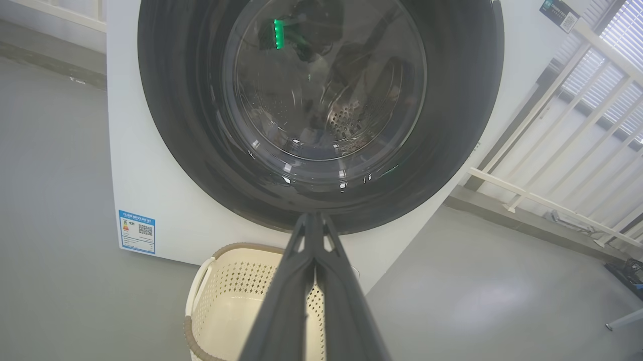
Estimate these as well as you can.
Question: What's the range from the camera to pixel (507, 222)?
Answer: 1375 mm

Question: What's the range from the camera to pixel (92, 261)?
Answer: 470 mm

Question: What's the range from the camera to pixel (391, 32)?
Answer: 317 mm

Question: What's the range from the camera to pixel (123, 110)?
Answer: 339 mm

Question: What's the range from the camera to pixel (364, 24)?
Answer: 314 mm

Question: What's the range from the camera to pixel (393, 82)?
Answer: 356 mm

